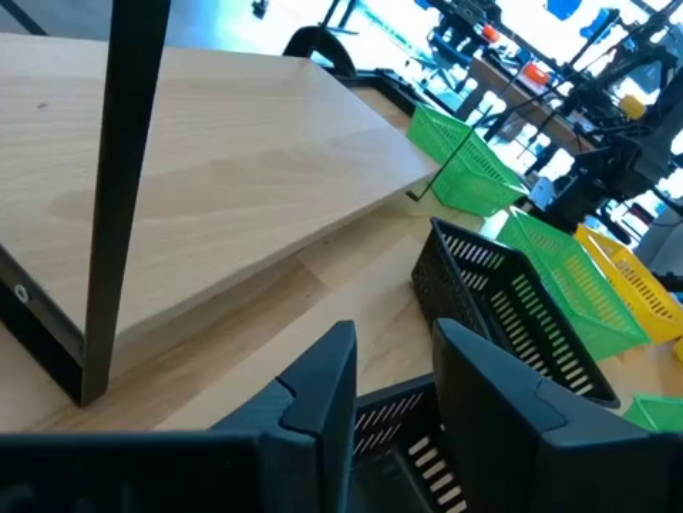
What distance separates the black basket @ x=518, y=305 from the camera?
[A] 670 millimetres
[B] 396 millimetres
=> [B]
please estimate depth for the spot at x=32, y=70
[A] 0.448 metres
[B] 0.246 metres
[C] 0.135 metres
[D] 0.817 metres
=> [B]
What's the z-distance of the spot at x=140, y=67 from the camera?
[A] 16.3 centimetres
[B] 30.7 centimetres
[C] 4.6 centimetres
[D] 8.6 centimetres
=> [D]
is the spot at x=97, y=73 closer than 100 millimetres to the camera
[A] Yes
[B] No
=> [B]
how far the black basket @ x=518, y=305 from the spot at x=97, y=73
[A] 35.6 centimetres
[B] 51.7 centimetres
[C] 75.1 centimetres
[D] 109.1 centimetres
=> [A]
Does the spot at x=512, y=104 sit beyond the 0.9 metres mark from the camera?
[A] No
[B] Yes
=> [B]
